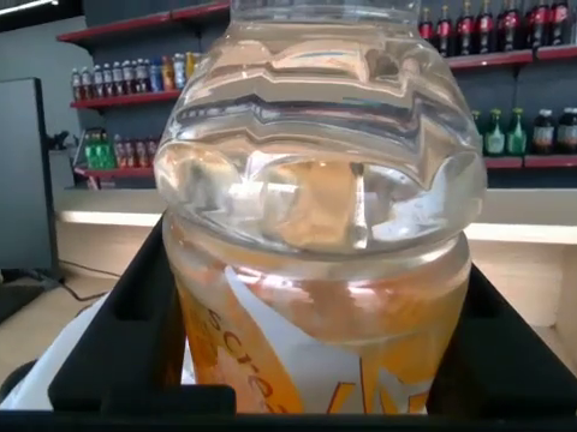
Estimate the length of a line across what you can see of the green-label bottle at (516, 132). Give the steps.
Real span ≈ 20.0 cm
Endpoints: (516, 108), (516, 155)
Apparent span = 155 − 108 = 47 px
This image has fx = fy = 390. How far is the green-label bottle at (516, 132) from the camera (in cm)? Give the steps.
Distance from the camera = focal length × real span ÷ apparent span = 390 × 20.0 ÷ 47 = 166.0 cm
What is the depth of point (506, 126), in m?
1.742
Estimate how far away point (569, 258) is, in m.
0.482
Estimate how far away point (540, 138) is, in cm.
160.4
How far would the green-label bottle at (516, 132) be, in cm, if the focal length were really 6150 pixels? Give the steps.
Distance from the camera = focal length × real span ÷ apparent span = 6150 × 20.0 ÷ 47 = 2617.0 cm
